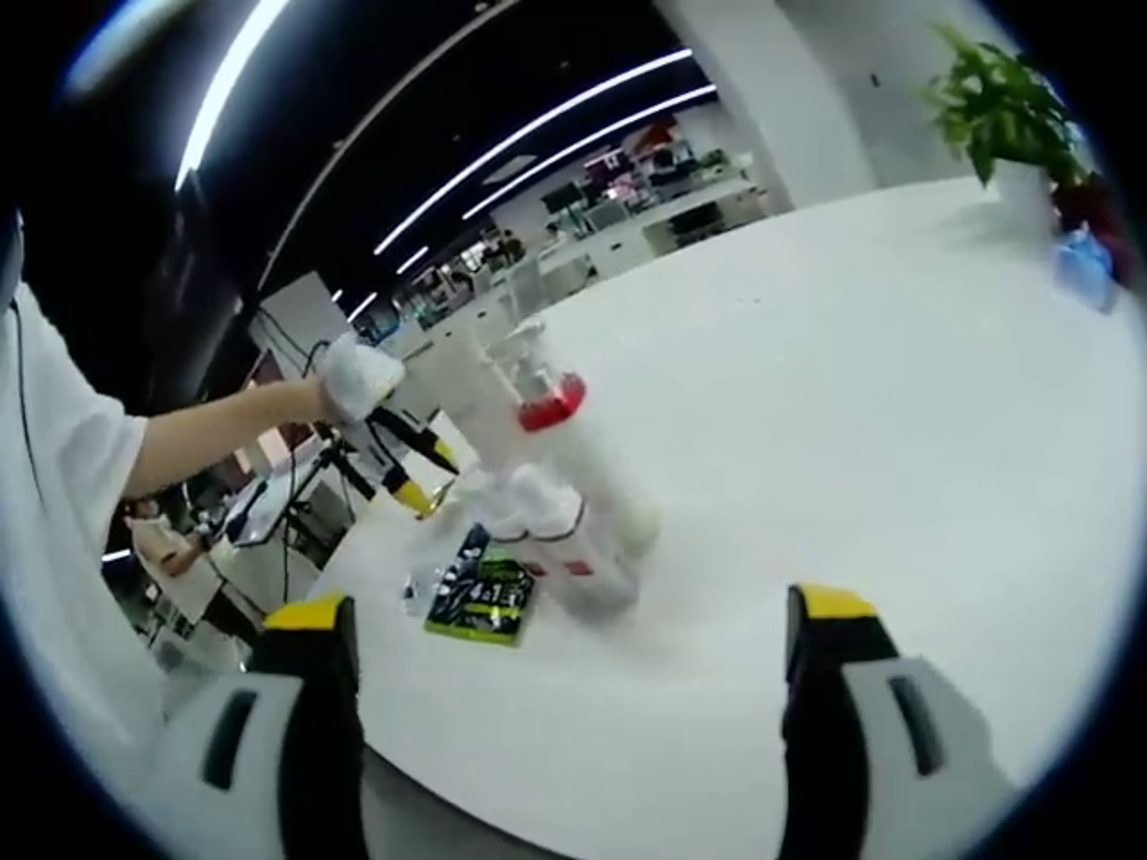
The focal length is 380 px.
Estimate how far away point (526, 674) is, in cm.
21.2
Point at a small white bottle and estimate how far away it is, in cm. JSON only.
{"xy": [570, 536], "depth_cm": 19.0}
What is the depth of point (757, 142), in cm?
175.7
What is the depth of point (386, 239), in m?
4.267
